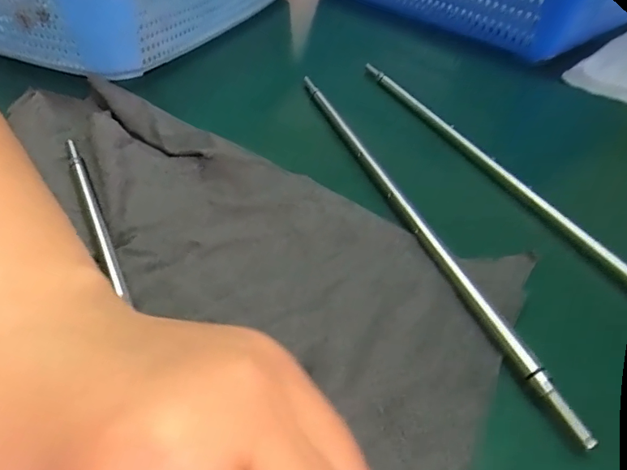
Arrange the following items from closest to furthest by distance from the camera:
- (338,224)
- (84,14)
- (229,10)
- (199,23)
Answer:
(338,224) → (84,14) → (199,23) → (229,10)

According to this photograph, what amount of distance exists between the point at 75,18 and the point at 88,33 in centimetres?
1.2

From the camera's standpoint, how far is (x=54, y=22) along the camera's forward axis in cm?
29.5

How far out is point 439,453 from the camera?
0.15 meters

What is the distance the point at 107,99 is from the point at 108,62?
5.8cm

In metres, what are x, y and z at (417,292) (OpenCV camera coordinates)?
(0.044, 0.024, 0.200)

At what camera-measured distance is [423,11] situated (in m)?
0.48

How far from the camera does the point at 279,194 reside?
238 mm

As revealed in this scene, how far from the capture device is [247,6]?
17.43 inches

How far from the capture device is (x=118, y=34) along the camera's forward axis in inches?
11.93

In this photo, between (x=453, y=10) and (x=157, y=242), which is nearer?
(x=157, y=242)

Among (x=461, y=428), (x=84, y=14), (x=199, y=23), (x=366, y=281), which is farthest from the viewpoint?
(x=199, y=23)

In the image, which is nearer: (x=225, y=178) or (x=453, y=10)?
(x=225, y=178)

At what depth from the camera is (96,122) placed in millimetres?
252

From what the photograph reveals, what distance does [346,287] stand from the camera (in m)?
0.20

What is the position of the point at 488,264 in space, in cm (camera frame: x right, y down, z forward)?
(8.3, 1.4, 22.0)

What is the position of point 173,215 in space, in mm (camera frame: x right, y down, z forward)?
(-68, -10, 227)

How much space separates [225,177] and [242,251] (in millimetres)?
51

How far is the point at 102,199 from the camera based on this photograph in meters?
0.22

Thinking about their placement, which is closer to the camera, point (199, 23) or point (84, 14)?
point (84, 14)

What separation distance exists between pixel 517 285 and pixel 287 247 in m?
0.11

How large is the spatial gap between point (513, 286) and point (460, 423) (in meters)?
0.09

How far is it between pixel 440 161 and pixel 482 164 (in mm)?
60
